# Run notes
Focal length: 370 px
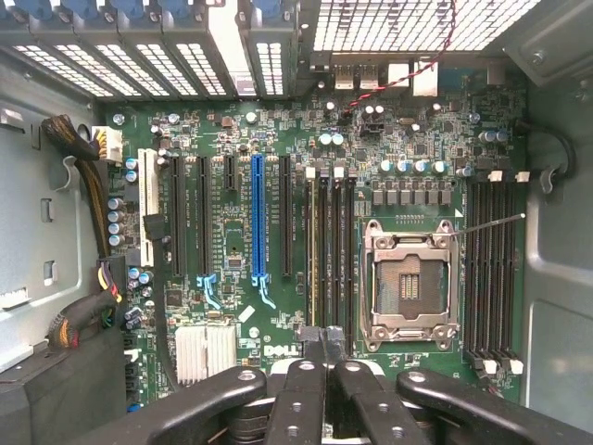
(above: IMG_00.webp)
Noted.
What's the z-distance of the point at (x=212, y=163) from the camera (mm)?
280 millimetres
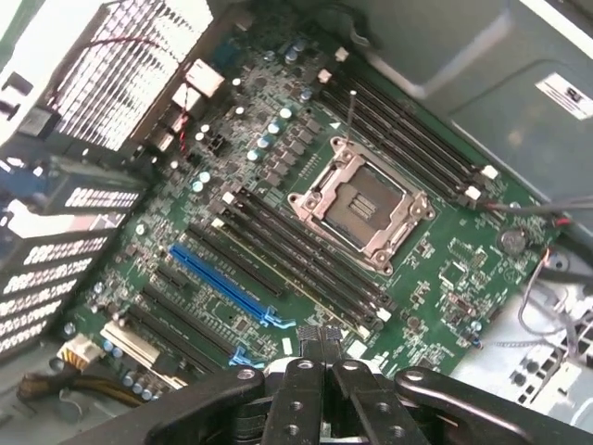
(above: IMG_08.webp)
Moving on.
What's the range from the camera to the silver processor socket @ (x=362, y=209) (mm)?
293 millimetres
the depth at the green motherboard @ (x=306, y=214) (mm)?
292 millimetres
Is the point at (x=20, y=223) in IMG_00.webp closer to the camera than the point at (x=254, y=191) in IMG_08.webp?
Yep
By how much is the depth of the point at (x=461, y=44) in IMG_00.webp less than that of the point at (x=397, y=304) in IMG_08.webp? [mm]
66 millimetres
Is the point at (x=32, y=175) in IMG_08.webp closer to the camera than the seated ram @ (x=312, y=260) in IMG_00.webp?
Yep
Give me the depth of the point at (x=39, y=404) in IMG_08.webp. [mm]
242 millimetres
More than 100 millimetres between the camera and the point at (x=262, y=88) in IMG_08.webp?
Yep
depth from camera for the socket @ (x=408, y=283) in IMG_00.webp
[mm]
284 millimetres
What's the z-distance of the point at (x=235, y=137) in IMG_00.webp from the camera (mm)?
280 millimetres
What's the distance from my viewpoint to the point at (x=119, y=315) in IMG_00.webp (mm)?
269 millimetres
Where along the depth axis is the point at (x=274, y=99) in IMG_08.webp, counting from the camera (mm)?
290 millimetres
